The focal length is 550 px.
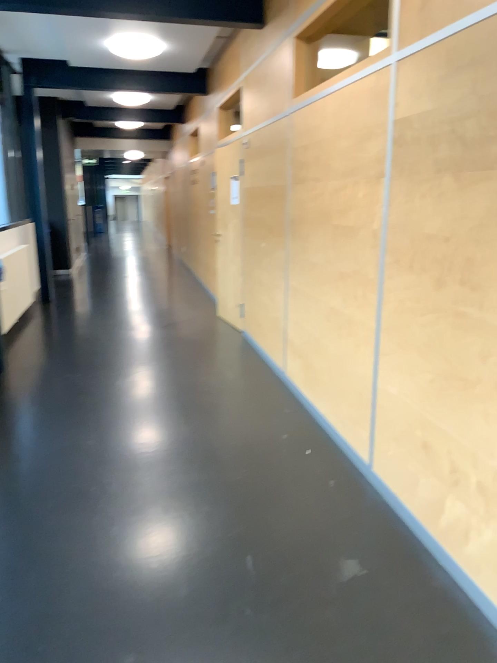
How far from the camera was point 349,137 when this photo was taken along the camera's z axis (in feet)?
9.90

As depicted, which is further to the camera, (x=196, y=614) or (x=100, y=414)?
(x=100, y=414)

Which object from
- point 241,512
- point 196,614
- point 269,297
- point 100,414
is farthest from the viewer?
point 269,297

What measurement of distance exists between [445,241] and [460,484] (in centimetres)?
97

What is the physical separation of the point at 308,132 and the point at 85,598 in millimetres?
2999

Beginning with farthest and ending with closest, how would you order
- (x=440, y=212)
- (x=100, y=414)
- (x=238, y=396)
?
1. (x=238, y=396)
2. (x=100, y=414)
3. (x=440, y=212)

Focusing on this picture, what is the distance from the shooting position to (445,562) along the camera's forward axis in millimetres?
2166

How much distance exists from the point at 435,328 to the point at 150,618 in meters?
1.55

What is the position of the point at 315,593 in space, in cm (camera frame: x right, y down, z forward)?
(26, 102, 209)

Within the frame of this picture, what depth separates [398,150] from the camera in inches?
93.5

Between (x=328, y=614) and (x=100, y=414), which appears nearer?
(x=328, y=614)

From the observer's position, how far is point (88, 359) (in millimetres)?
4949

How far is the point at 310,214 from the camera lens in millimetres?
3553

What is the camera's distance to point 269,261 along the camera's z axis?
4383 mm

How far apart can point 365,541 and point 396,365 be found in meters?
0.79

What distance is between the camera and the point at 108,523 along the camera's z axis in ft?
8.30

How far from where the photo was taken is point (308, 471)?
119 inches

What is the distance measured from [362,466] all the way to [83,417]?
1898mm

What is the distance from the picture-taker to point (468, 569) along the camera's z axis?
2.14 metres

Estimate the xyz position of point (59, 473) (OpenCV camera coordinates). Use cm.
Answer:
(-102, 81, 297)

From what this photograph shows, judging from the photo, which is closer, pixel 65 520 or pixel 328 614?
pixel 328 614

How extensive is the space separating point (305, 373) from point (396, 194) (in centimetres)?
151

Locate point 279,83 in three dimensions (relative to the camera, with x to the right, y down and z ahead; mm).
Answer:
(229, -1718, 3910)
